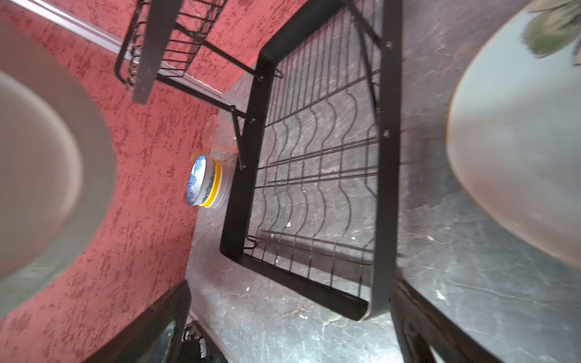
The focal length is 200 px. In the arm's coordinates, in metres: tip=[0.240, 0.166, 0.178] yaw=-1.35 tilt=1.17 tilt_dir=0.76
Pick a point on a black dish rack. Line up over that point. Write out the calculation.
Black dish rack: pixel (325, 73)
Spot straight below the gripper: (422, 285)
Offset right in the picture ≈ -0.056 m
Offset up in the picture ≈ 0.292 m
Picture right, in the arm's axes = (cos(yaw), sin(yaw)) = (cos(-1.35), sin(-1.35)) = (0.219, -0.976)
Picture up, in the arm's axes = (-sin(yaw), cos(yaw)) = (0.976, 0.219)
Move = offset right × picture right + offset up × picture up = -0.056 × (0.219, -0.976) + 0.292 × (0.976, 0.219) = (0.273, 0.119) m
Goal = tip + move = (0.240, 0.166) + (0.273, 0.119) = (0.513, 0.285) m
Length of the move = √(0.273² + 0.119²) = 0.298 m
Already lined up (within 0.02 m)? 0.298 ≥ 0.02, so no
